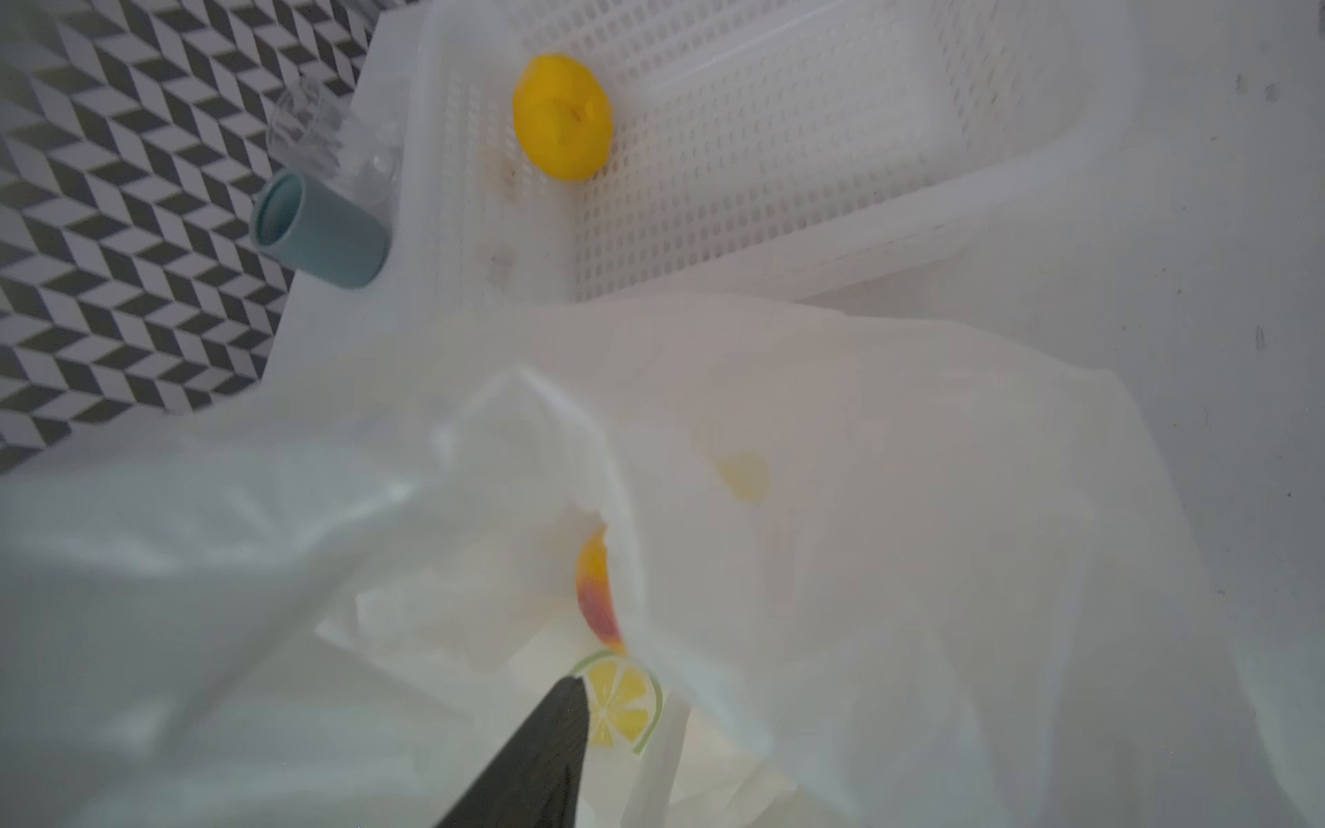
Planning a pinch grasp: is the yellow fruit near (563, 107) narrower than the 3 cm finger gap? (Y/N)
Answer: N
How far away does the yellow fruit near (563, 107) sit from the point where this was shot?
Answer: around 33.1 cm
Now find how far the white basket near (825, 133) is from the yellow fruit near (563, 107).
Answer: around 18.6 cm
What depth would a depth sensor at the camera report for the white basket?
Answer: around 31.5 cm
